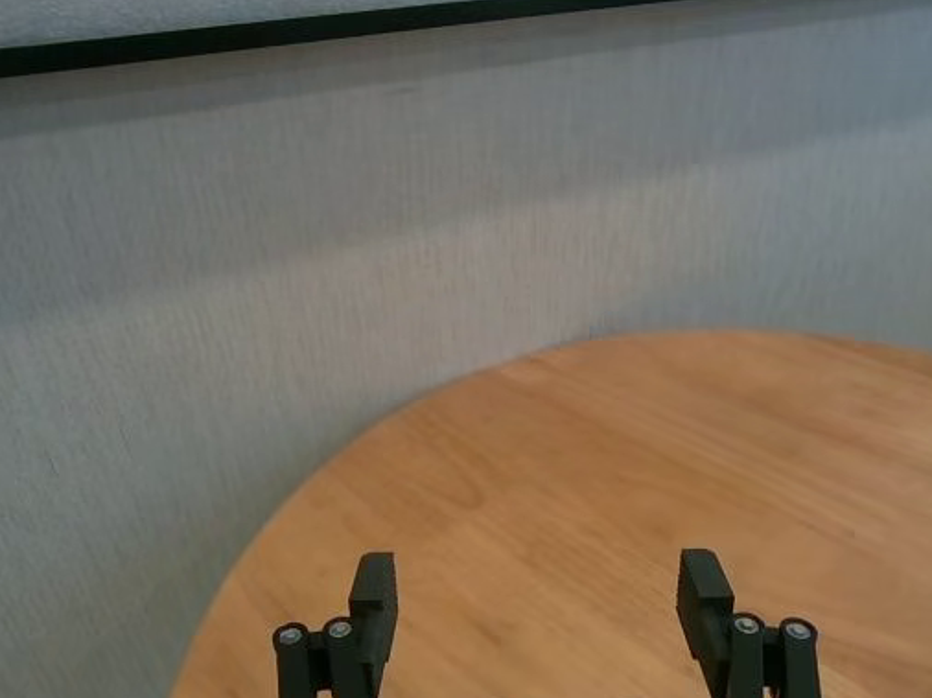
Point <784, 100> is 6.0 inches above the work surface.
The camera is 11.2 inches above the work surface.
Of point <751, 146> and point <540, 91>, point <540, 91> is higher.
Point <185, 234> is 5.9 inches above the work surface.
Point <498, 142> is 6.5 inches above the work surface.
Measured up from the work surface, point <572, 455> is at 0.0 inches.
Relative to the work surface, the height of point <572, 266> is 2.4 inches.
